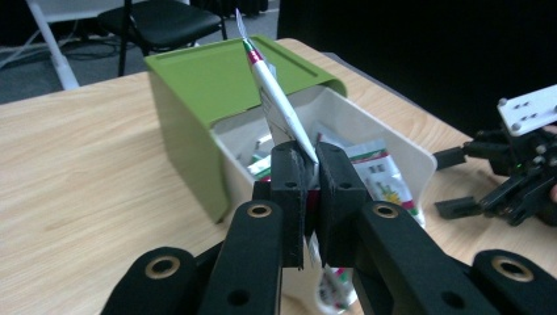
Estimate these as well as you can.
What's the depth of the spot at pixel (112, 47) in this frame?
approx. 1715 mm
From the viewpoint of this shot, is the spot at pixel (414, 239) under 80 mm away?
yes
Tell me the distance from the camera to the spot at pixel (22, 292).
approx. 230 mm
